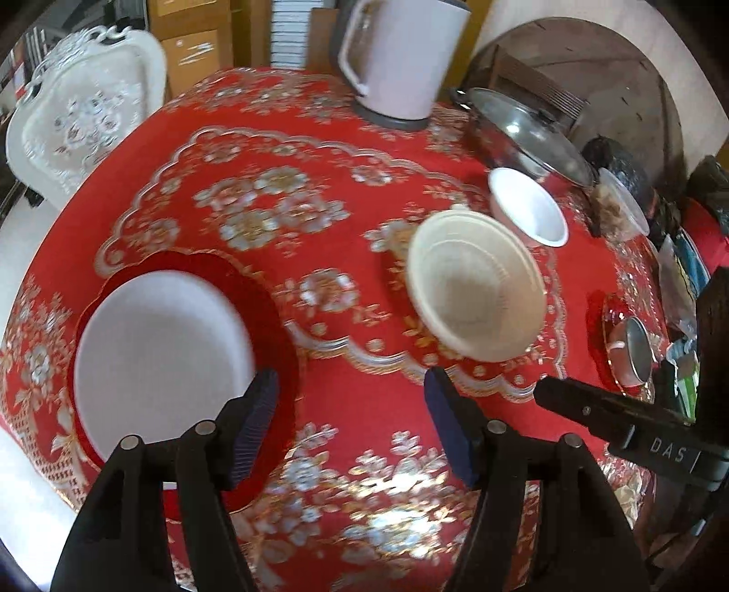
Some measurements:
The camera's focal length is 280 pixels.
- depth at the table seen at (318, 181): 30.7 centimeters
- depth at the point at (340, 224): 28.3 centimeters
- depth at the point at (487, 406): 22.3 centimeters
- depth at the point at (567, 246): 34.2 centimeters
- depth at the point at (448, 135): 40.9 centimeters
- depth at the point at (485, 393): 22.9 centimeters
